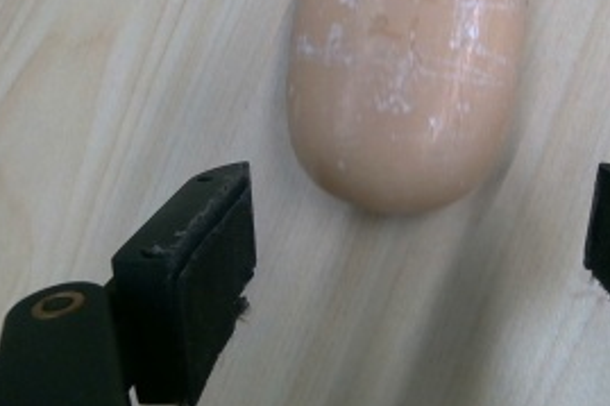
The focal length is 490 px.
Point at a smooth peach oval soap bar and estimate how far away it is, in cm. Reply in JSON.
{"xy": [409, 7], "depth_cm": 11.5}
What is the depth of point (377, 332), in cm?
13.5
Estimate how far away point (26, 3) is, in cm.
15.3
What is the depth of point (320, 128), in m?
0.117
